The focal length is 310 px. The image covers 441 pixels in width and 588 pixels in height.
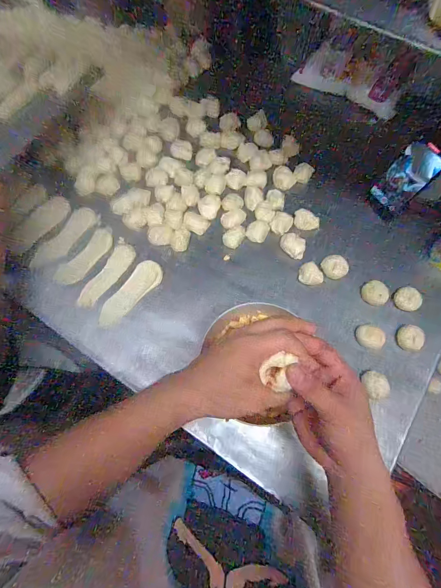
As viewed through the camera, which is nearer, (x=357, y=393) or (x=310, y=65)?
(x=357, y=393)

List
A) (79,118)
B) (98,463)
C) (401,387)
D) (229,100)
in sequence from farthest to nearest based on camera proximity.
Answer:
1. (229,100)
2. (79,118)
3. (401,387)
4. (98,463)

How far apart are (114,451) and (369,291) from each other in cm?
47.9

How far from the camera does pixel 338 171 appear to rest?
25.30 inches

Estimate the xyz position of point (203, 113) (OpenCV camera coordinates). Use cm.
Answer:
(-3.8, -41.2, 70.1)

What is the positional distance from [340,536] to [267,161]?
638 mm

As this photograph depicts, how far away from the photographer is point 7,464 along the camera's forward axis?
0.289 metres

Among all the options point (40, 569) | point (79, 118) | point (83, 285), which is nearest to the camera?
point (40, 569)

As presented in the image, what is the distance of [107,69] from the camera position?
2.360ft

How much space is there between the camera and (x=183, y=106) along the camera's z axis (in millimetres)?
709

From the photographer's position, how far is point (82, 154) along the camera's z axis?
641 millimetres

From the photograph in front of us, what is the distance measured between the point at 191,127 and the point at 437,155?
1.582 ft

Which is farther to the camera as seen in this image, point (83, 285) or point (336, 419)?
point (83, 285)

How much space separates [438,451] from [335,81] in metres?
0.931

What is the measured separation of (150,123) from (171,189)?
0.183 m

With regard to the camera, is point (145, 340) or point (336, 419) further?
point (145, 340)

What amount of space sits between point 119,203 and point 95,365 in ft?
1.053

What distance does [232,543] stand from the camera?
301mm

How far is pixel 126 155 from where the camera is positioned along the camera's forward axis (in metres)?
0.655

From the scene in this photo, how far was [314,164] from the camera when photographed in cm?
65.4

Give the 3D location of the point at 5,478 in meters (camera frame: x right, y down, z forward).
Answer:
(-0.198, 0.169, 0.282)

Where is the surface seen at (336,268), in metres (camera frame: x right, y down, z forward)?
(0.215, -0.046, 0.569)

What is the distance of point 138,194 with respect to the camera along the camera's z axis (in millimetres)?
628
